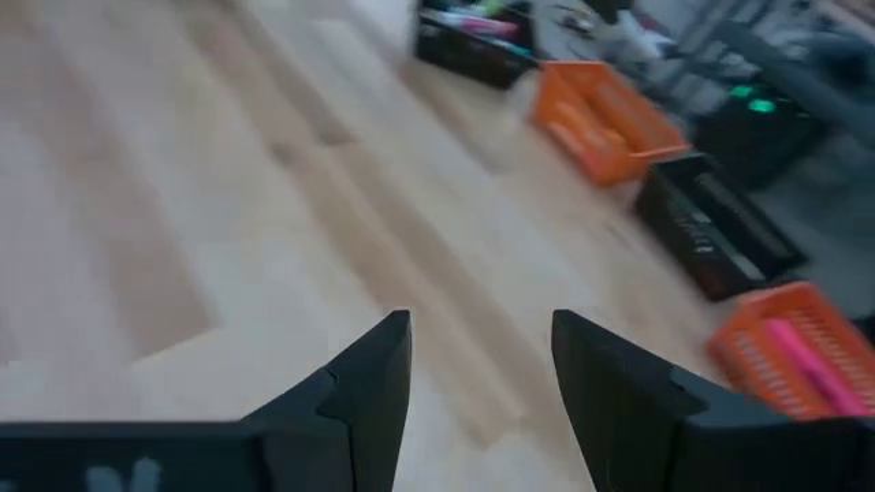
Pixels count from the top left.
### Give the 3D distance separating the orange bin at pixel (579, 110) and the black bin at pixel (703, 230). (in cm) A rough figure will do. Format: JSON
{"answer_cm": 17}

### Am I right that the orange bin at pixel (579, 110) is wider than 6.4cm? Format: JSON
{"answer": true}

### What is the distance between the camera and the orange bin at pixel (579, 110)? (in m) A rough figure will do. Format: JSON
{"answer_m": 0.46}

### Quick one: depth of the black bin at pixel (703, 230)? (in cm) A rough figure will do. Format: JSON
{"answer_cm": 41}

